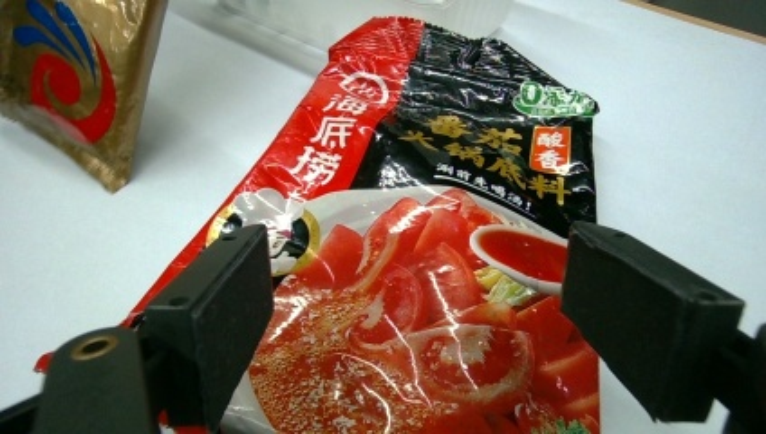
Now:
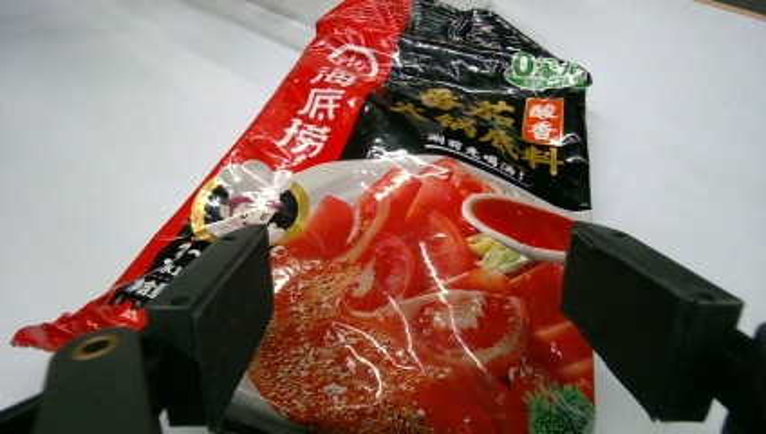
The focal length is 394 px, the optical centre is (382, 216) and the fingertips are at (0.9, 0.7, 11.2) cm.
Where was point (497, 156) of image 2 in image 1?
[505, 186]
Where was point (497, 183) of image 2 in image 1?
[504, 214]
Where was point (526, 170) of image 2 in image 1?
[533, 200]
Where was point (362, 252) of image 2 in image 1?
[371, 282]
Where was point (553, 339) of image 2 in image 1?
[559, 373]
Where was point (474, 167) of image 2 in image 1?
[482, 197]
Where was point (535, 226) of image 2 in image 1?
[542, 259]
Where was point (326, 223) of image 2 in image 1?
[336, 252]
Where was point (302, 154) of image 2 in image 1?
[314, 182]
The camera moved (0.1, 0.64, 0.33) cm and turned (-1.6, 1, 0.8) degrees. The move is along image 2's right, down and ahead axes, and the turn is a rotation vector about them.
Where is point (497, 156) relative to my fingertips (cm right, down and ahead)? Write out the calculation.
Same point in image 1: (505, 186)
Lens distortion: small
Corrected for the turn = (505, 186) rotated by (1.6, -1, -0.8) degrees = (497, 173)
Parallax in y = 173 − 156 = 17 px
Pixels from centre = 173 − 216 = -43 px
Depth = (focal length × move down − pixels from centre × move ahead) ÷ parallax = (394 × 0.64 − (-43) × 0.33) ÷ 17 = (252.16 − (-14.19)) ÷ 17 = 266.35 ÷ 17 = 15.7 cm
Right of the camera = (x − centre x) × depth ÷ focal length = (497 − 382) × 15.7 ÷ 394 = 4.6 cm
Down from the camera = (y − centre y) × depth ÷ focal length = (156 − 216) × 15.7 ÷ 394 = -2.4 cm
From the fingertips = (right, down, depth) − fingertips = (4.6, -2.4, 15.7) − (0.9, 0.7, 11.2) = (3.7, -3.1, 4.5) cm
Between the fingers? no
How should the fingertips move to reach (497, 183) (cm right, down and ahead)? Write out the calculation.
Same point in image 1: (504, 214)
Lens distortion: small
Corrected for the turn = (504, 214) rotated by (1.6, -1, -0.8) degrees = (496, 201)
Parallax in y = 201 − 183 = 18 px
Pixels from centre = 201 − 216 = -15 px
Depth = (focal length × move down − pixels from centre × move ahead) ÷ parallax = (394 × 0.64 − (-15) × 0.33) ÷ 18 = (252.16 − (-4.95)) ÷ 18 = 257.11 ÷ 18 = 14.3 cm
Right of the camera = (x − centre x) × depth ÷ focal length = (497 − 382) × 14.3 ÷ 394 = 4.2 cm
Down from the camera = (y − centre y) × depth ÷ focal length = (183 − 216) × 14.3 ÷ 394 = -1.2 cm
From the fingertips = (right, down, depth) − fingertips = (4.2, -1.2, 14.3) − (0.9, 0.7, 11.2) = (3.3, -1.9, 3.1) cm
Between the fingers? no
